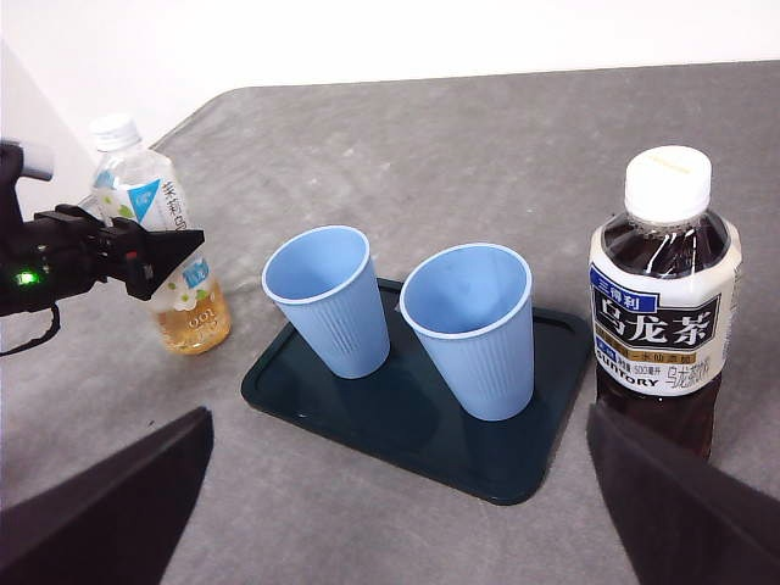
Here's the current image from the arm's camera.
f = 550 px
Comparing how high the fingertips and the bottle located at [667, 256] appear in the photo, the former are lower.
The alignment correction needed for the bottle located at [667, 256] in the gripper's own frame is 11 centimetres to the right and 1 centimetre up.
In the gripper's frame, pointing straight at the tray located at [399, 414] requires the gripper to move down.
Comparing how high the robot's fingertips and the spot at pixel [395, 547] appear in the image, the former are higher.
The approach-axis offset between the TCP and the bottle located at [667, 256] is 10 centimetres.
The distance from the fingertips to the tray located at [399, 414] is 29 centimetres.
